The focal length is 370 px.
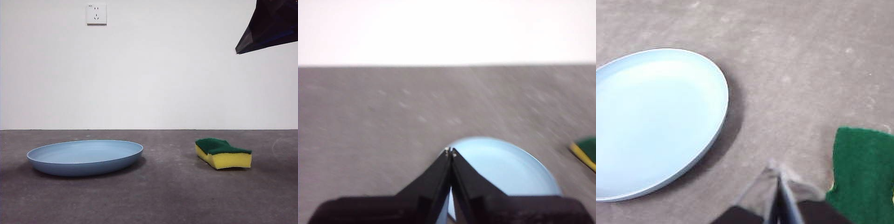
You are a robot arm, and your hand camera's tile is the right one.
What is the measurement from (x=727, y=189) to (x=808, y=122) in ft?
0.347

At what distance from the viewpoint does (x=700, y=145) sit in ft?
1.240

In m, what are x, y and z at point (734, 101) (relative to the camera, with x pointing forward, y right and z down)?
(0.418, -0.012, -0.012)

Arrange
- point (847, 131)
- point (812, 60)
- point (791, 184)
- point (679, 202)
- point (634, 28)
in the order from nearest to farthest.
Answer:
point (791, 184), point (847, 131), point (679, 202), point (812, 60), point (634, 28)

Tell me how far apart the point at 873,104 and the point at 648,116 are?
246 mm

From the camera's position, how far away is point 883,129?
35.2 centimetres

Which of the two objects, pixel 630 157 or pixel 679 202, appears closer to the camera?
pixel 679 202

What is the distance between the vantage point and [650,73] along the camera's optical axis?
467mm

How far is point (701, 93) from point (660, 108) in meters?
0.048

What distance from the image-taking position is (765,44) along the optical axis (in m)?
0.471

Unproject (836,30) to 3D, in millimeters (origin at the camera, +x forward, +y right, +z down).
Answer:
(461, 117, -105)

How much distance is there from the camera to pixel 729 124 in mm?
398

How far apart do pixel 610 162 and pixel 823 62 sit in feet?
0.841

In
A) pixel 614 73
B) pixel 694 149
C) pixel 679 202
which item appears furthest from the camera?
pixel 614 73

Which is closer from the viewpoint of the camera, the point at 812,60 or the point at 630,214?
the point at 630,214

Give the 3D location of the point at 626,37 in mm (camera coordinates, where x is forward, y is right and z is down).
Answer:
(541, -168, -106)

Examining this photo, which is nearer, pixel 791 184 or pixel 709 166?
pixel 791 184

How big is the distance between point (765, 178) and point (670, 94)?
339mm

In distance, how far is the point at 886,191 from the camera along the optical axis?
282 millimetres

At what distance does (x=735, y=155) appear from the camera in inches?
14.56

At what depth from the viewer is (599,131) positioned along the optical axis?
423 mm

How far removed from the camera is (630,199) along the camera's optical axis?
364 mm

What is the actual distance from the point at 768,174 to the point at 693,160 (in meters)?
0.234
